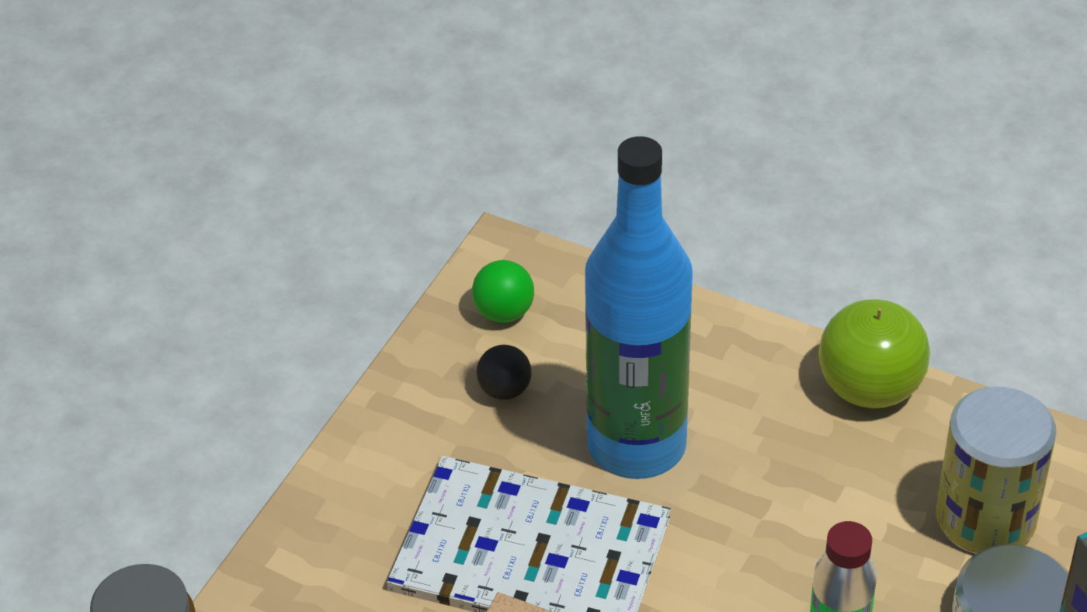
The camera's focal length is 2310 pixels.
Of the ball at pixel x=504, y=372 and the point at x=1083, y=605, the one with the larger depth is the ball at pixel x=504, y=372.
From the viewpoint of this photo, the can at pixel x=994, y=468 is 1.61 m away.
Seen from the camera, the bottle at pixel x=637, y=327 lies at a depth of 1.62 m.
Measured from the camera, the farther of the point at x=526, y=273 and the point at x=972, y=374 is the point at x=972, y=374.
